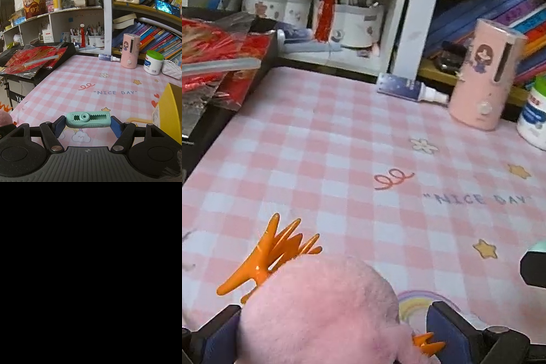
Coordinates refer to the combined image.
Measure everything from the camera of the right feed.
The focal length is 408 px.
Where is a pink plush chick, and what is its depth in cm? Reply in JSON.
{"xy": [337, 326], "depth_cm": 12.0}
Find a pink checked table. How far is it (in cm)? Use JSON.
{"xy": [337, 142], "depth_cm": 48.2}
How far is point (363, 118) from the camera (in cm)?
54.8
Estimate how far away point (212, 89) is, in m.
0.410
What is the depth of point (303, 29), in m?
0.751
